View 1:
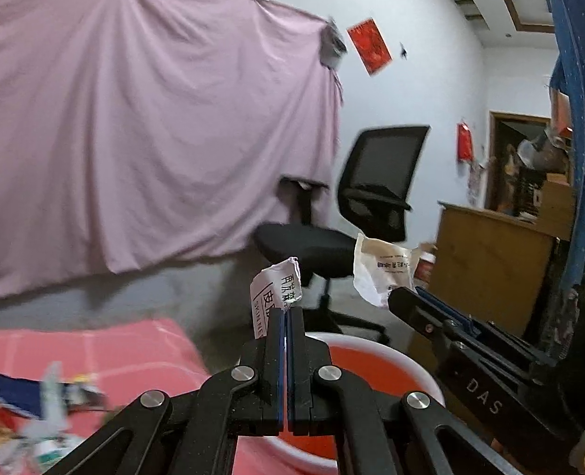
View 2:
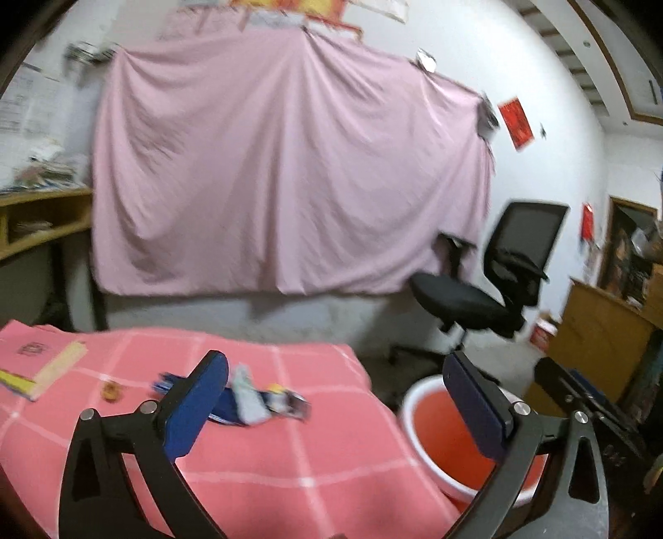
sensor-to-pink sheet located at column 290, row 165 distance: 866 mm
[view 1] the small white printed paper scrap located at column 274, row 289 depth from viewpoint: 140 mm
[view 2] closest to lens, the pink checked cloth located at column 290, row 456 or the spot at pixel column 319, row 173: the pink checked cloth located at column 290, row 456
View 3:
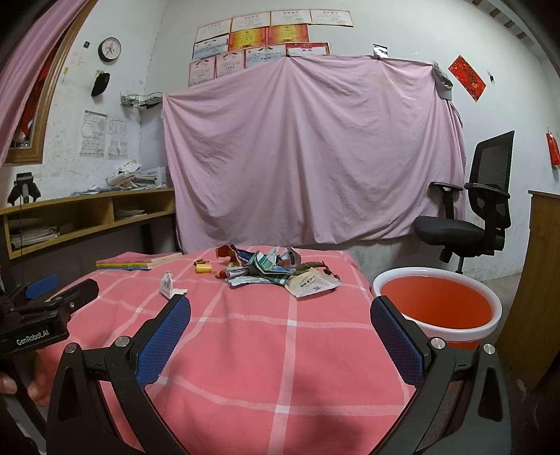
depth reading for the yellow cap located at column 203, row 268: 371 mm
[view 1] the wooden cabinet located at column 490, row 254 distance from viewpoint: 714 mm
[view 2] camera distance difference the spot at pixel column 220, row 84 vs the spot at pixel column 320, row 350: 324 mm
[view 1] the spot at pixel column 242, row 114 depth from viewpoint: 1053 mm
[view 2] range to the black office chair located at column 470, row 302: 789 mm
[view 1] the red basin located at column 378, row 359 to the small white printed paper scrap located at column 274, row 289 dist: 365 mm
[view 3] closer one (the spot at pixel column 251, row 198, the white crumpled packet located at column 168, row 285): the white crumpled packet located at column 168, row 285
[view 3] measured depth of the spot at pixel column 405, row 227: 1086 mm
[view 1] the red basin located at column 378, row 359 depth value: 425 mm
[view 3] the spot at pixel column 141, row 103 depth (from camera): 1092 mm
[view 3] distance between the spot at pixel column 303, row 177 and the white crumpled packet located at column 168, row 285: 945 mm
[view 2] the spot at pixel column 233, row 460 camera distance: 154 mm
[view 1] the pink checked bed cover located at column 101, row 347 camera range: 254 mm
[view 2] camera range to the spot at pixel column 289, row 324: 1106 mm
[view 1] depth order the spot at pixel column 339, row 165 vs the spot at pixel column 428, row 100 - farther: the spot at pixel column 428, row 100
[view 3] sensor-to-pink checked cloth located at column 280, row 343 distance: 186 mm
